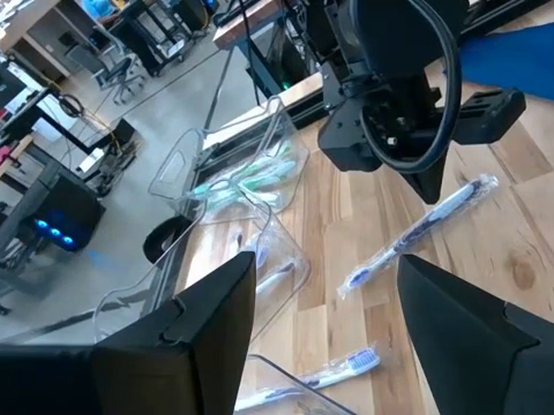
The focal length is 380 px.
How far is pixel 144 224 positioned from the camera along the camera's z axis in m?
2.954

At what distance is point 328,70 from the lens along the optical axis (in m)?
0.660

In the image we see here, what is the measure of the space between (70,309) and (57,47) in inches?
155.08

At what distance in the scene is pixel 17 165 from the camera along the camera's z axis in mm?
3385

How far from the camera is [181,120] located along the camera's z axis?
12.946 ft

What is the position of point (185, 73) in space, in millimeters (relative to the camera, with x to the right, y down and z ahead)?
(-1203, -1775, 5008)

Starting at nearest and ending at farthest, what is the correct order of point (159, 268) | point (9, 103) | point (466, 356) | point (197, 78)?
1. point (466, 356)
2. point (159, 268)
3. point (9, 103)
4. point (197, 78)

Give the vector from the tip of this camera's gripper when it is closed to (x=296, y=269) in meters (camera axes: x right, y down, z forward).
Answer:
(0.009, 0.060, 0.379)

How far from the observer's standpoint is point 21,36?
4.750 meters

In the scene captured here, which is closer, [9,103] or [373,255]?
[373,255]

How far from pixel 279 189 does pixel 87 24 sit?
5651 millimetres

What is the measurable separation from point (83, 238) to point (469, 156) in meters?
3.491

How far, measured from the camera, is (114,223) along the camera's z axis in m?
3.314

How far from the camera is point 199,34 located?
17.703ft

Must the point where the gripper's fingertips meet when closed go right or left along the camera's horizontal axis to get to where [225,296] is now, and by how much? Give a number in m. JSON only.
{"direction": "left", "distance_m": 0.026}

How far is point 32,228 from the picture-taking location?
313.3 cm

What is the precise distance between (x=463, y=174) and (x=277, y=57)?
5.671 ft

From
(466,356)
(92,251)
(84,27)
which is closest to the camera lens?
(466,356)

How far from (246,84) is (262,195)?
3130mm

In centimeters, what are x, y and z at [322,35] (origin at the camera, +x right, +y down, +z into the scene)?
(6.9, -25.9, 55.9)

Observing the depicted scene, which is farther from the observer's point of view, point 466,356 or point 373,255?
point 373,255

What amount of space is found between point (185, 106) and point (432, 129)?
416.9 cm

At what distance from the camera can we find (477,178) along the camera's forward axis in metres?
0.409

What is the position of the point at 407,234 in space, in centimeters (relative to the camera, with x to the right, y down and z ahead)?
(14.7, 3.0, 41.0)

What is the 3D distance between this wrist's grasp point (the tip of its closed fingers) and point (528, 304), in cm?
28.1

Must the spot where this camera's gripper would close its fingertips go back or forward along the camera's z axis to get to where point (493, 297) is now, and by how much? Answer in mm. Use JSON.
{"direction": "back", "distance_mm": 34}

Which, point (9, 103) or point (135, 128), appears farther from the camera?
point (135, 128)
